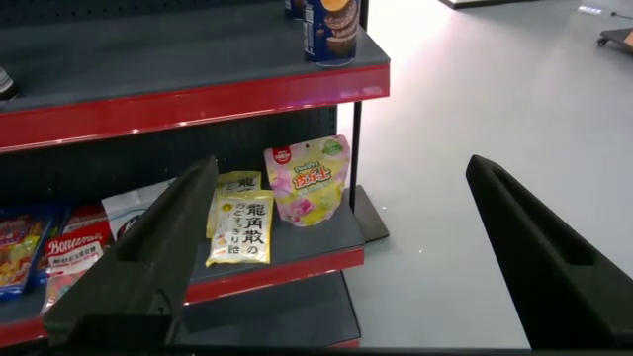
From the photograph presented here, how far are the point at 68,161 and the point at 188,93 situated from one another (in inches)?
22.65

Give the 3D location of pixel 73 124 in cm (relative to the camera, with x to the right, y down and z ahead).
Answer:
(-26.8, -6.2, 35.5)

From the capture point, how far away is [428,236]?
54.19 inches

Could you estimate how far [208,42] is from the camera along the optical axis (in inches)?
18.31

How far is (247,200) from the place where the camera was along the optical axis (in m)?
0.77

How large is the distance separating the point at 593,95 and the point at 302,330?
7.838 feet

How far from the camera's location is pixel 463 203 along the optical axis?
150.2cm

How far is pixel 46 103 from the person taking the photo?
1.125ft

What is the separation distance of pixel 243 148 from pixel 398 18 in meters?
2.63

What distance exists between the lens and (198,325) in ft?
3.24

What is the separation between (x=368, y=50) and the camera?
421mm

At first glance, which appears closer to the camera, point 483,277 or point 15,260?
point 15,260

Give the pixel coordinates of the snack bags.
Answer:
(308,183)

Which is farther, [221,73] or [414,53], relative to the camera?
[414,53]

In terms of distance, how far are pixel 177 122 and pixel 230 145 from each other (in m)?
0.45

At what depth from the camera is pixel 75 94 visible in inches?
14.05

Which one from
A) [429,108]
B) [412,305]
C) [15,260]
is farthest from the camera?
[429,108]

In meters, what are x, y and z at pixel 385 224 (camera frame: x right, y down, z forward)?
(0.303, 0.200, 1.418)
